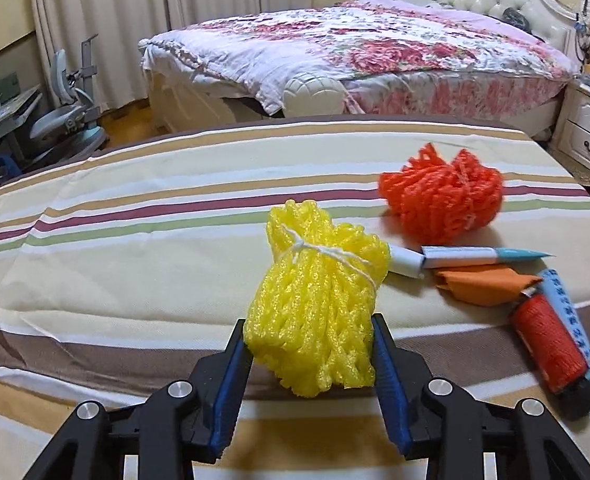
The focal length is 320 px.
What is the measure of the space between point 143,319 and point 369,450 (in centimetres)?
13.5

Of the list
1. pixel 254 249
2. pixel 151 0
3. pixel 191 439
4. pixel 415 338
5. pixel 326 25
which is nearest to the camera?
pixel 191 439

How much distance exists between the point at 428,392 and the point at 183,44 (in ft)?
3.759

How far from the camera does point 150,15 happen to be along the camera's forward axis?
1897mm

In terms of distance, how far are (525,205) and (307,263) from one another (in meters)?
0.209

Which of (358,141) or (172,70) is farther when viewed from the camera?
(172,70)

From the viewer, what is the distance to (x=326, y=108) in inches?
17.15

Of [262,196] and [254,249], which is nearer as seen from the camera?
[254,249]

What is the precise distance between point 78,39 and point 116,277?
8.685ft

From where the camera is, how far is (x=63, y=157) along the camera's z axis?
1707 millimetres

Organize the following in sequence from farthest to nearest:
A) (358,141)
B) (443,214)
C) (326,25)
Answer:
(326,25)
(358,141)
(443,214)

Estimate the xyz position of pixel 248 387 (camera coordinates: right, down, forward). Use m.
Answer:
(-0.022, 0.067, 0.134)

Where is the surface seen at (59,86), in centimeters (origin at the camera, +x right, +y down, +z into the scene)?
(-143.0, -92.7, 138.7)

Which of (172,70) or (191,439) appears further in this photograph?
(172,70)

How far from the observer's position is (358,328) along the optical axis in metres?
0.104

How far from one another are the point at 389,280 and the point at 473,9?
2.406m

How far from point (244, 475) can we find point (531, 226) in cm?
24.1

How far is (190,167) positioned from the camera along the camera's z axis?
278 mm

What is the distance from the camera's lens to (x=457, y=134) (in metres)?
0.298

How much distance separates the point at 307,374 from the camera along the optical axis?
0.325 feet

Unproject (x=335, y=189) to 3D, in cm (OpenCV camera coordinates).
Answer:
(3.0, -3.8, 23.8)

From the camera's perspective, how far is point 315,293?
0.105 meters

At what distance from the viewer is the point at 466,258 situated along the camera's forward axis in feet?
0.526
